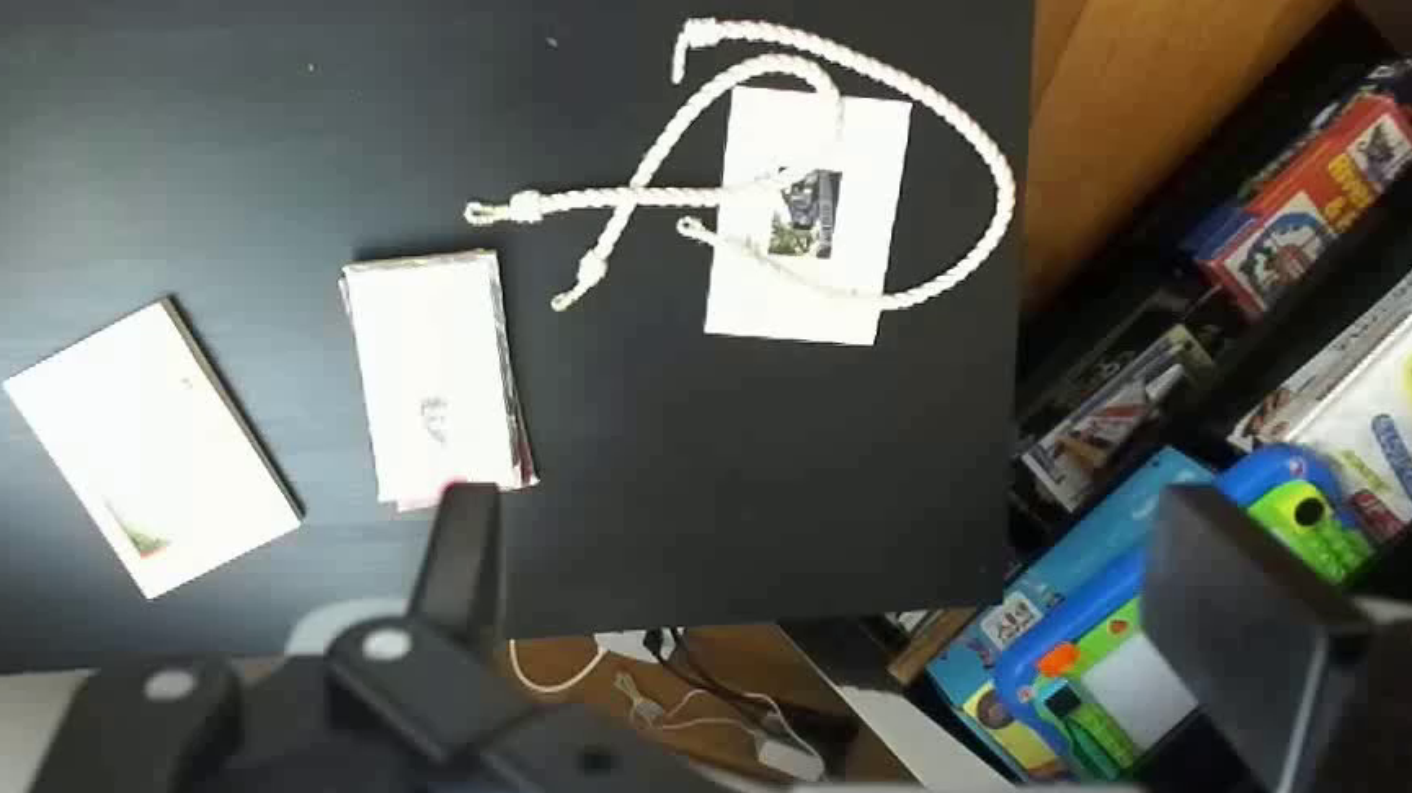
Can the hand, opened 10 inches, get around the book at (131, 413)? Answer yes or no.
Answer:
Yes
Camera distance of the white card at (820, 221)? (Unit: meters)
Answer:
0.881 meters
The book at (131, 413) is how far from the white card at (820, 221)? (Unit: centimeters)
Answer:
52.7 centimeters
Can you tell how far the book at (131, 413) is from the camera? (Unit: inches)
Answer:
34.8 inches
